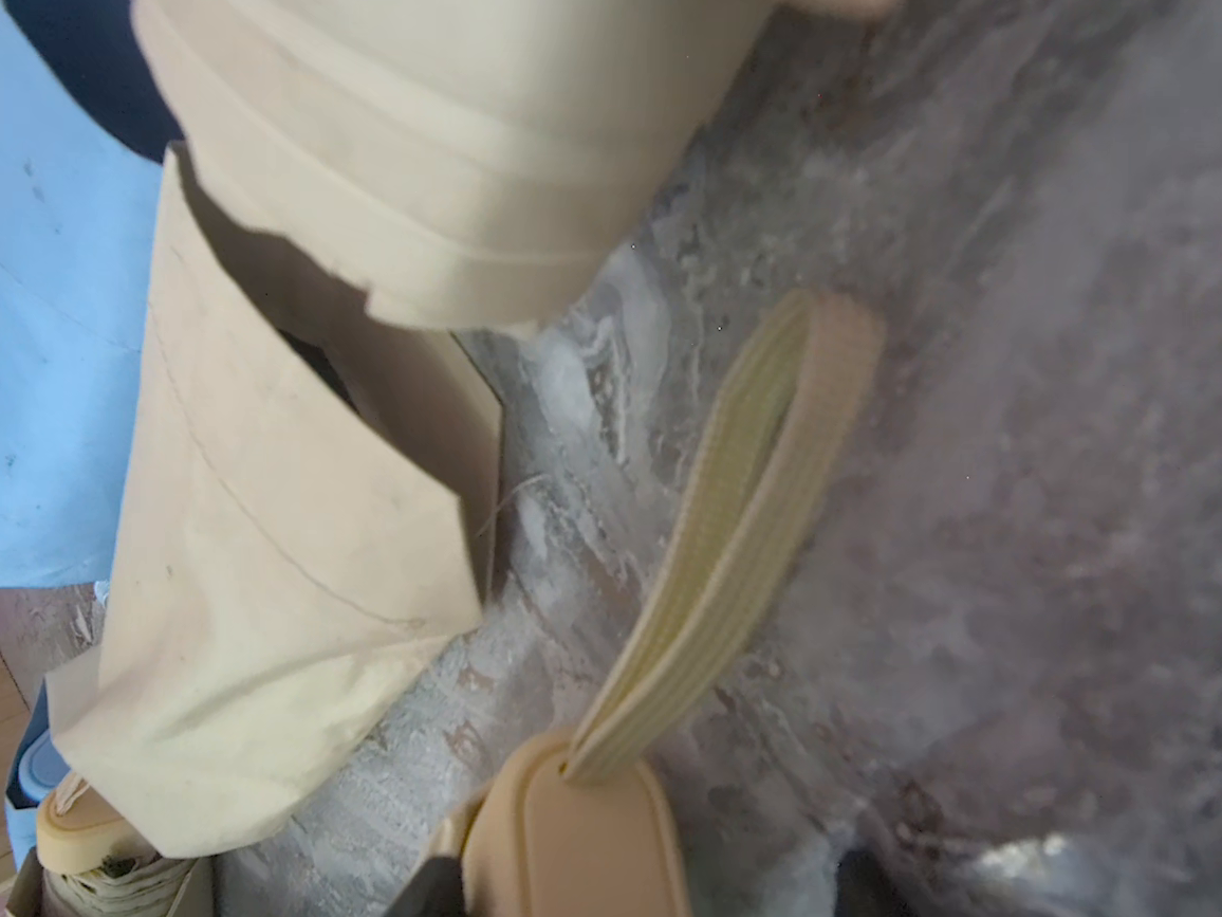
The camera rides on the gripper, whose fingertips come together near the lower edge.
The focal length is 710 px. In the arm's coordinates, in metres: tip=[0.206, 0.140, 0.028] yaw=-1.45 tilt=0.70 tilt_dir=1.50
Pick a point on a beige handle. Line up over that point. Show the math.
Beige handle: at (670, 660)
Going straight down, the gripper lands at: (642, 898)
Error right in the picture: about 0.003 m
Error up in the picture: about 0.034 m
Picture right, in the arm's axes = (cos(yaw), sin(yaw)) = (cos(-1.45), sin(-1.45)) = (0.121, -0.993)
Picture up, in the arm's axes = (-sin(yaw), cos(yaw)) = (0.993, 0.121)
Move = error right * picture right + error up * picture up = 0.003 * (0.121, -0.993) + 0.034 * (0.993, 0.121) = (0.034, 0.001) m
New position = tip + move = (0.206, 0.140) + (0.034, 0.001) = (0.240, 0.141) m
Distance to move = sqrt(0.034^2 + 0.001^2) = 0.034 m
Already lined up (within 0.02 m)? 0.034 >= 0.02, so no
